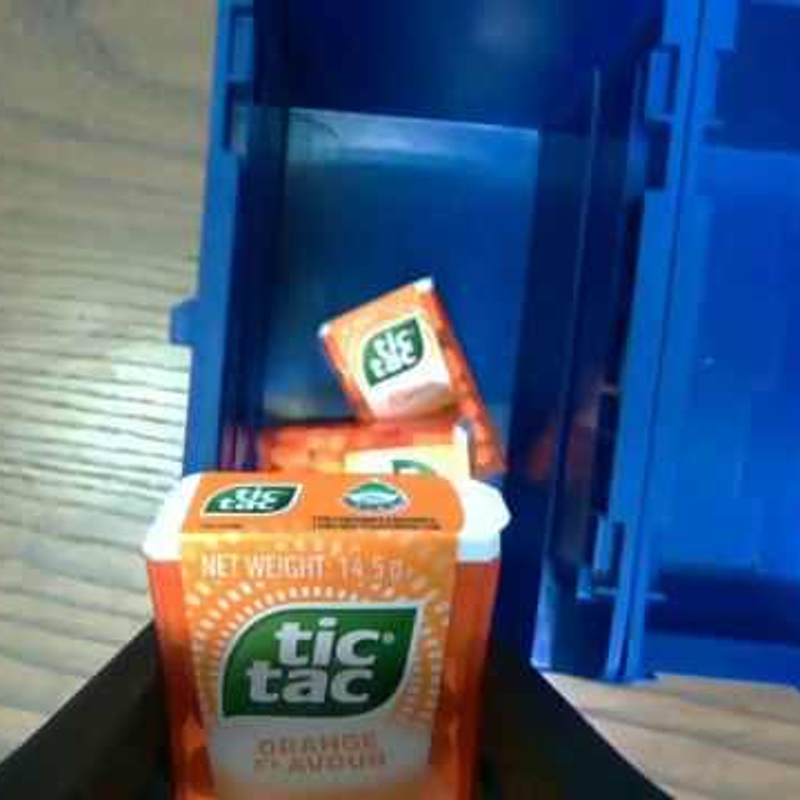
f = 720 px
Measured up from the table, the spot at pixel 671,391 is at 8.4 cm.
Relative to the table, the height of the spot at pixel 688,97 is 8.5 cm.
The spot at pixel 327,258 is 0.0 cm above the table.
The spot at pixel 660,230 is 8.4 cm above the table.
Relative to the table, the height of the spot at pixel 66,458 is 0.0 cm.
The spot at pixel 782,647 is 2.9 cm above the table.
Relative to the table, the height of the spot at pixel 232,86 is 8.5 cm.
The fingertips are 14.1 cm off the table.
